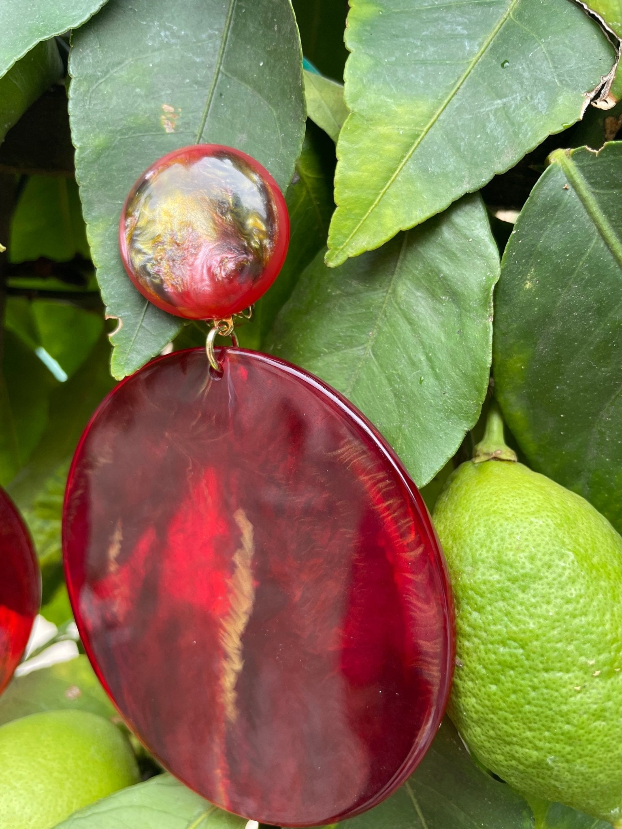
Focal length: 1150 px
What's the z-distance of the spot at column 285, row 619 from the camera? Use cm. about 17.6 cm
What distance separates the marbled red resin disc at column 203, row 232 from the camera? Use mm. about 167 mm
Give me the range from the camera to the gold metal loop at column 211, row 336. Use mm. about 176 mm
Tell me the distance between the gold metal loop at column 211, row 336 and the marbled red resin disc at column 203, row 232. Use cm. about 1.7 cm
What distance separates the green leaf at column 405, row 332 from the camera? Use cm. about 18.5 cm
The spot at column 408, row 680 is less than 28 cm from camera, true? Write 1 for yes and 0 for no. 1
